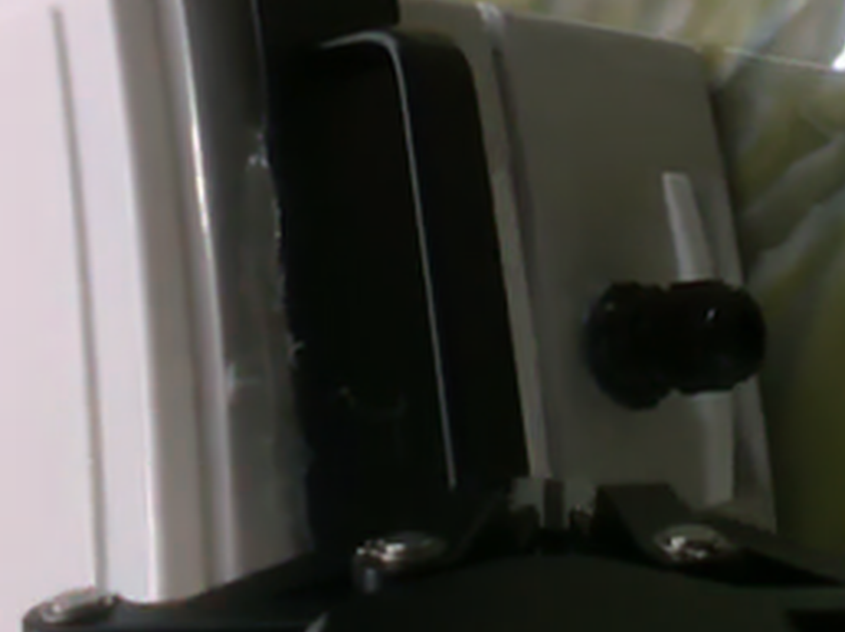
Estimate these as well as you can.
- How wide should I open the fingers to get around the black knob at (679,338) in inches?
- 0.9 inches.
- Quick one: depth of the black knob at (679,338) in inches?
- 12.9 inches.
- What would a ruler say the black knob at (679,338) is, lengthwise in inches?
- 1.6 inches.
